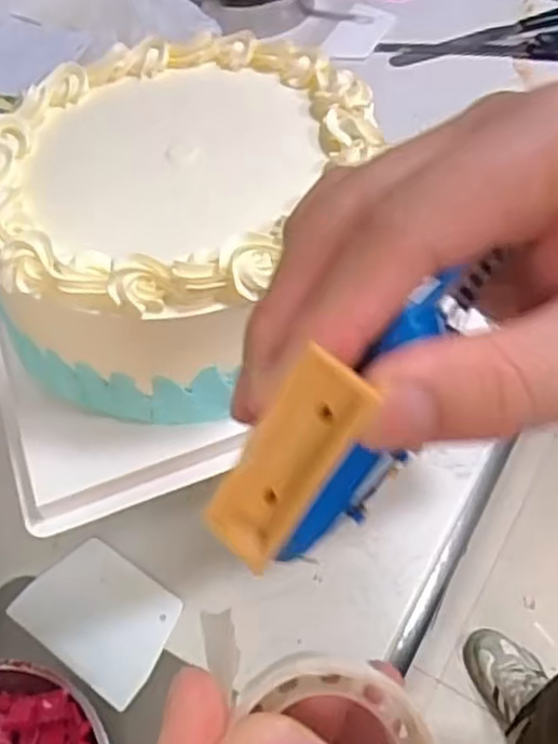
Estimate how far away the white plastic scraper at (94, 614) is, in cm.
61.9
